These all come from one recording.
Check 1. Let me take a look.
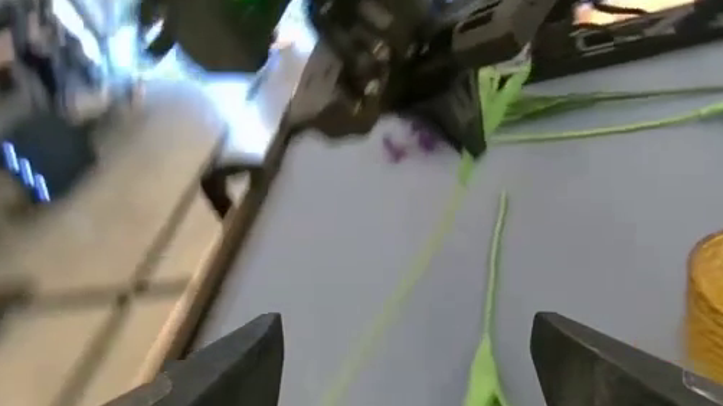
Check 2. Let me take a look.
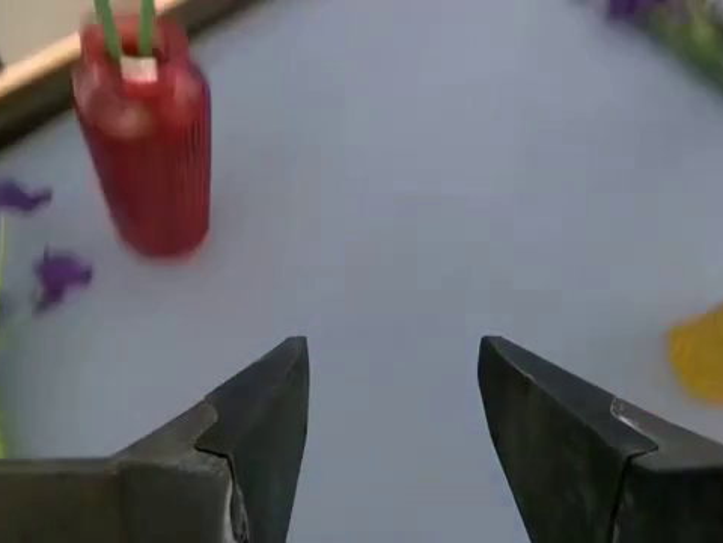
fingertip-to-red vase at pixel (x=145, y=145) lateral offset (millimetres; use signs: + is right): -88
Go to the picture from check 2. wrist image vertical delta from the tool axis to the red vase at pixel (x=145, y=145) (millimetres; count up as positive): 39
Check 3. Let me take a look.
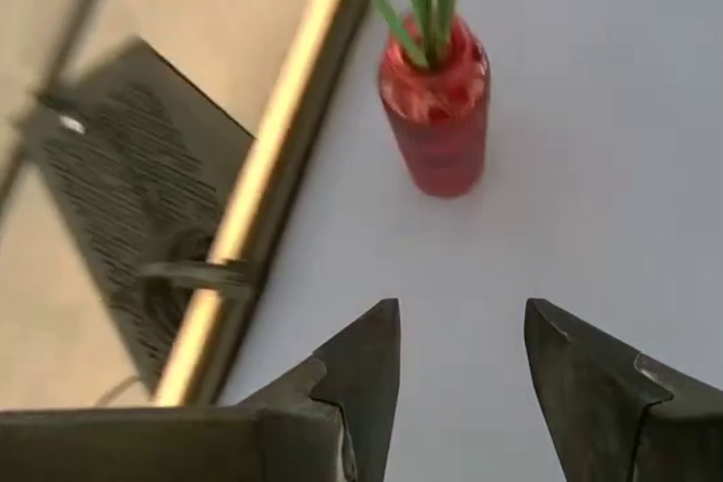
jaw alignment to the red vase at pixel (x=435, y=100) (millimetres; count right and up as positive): (-5, 51)
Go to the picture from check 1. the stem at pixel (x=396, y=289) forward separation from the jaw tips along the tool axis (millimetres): 284
